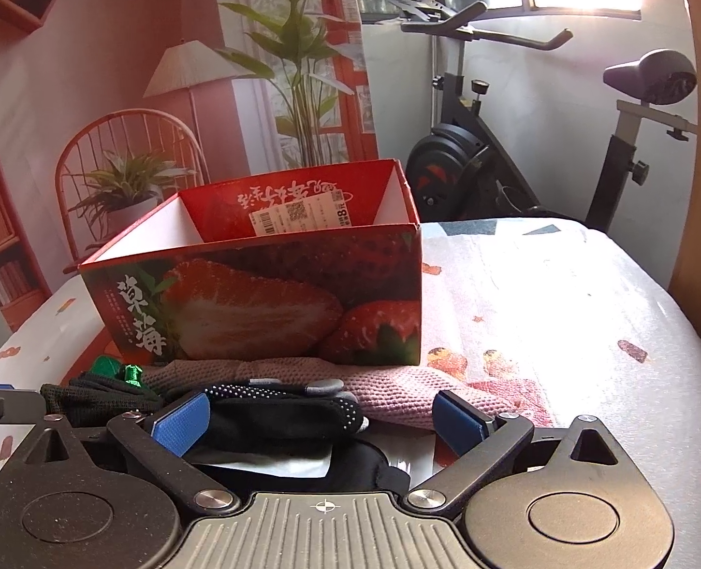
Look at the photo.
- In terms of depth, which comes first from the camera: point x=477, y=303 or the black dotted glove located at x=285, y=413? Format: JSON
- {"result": "black dotted glove located at x=285, y=413"}
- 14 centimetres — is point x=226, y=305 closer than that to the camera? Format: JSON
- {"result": false}
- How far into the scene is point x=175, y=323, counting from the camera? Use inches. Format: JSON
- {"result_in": 11.5}
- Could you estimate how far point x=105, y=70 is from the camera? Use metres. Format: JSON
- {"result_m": 0.611}
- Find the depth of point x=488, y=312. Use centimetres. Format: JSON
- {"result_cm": 35.5}
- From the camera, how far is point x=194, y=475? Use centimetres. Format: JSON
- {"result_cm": 6.1}
